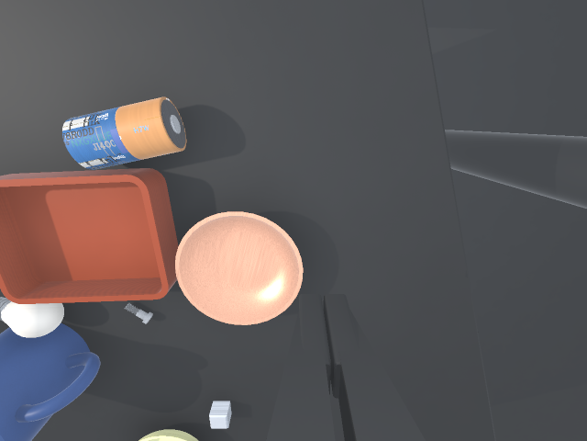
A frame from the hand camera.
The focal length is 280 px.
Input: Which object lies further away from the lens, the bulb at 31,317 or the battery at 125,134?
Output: The bulb.
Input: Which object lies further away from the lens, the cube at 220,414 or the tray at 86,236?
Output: The cube.
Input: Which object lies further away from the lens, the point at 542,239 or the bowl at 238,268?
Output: The point at 542,239.
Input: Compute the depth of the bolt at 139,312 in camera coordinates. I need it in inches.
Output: 9.4 inches.
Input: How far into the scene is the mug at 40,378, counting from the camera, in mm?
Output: 213 millimeters.
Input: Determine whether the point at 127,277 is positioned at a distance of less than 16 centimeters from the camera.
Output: No.
